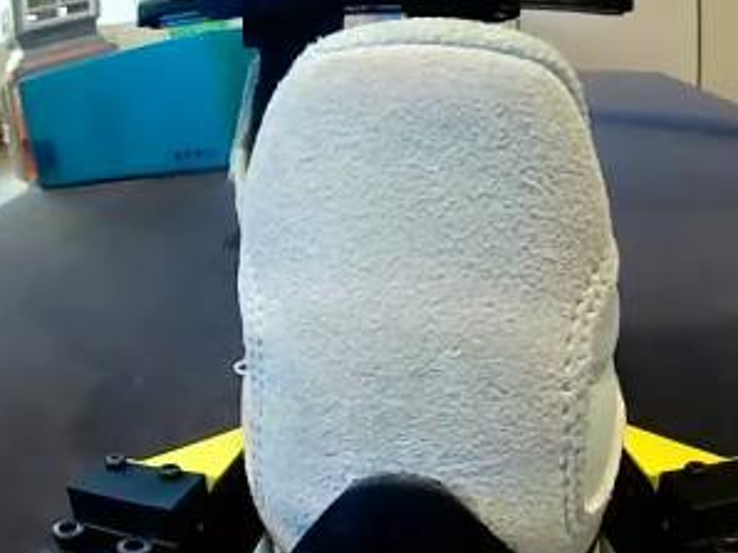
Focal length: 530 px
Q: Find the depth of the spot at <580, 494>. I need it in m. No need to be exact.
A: 0.08 m
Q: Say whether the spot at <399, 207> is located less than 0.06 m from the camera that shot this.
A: No
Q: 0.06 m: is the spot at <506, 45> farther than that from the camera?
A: Yes
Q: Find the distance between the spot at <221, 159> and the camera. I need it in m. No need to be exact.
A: 0.51 m
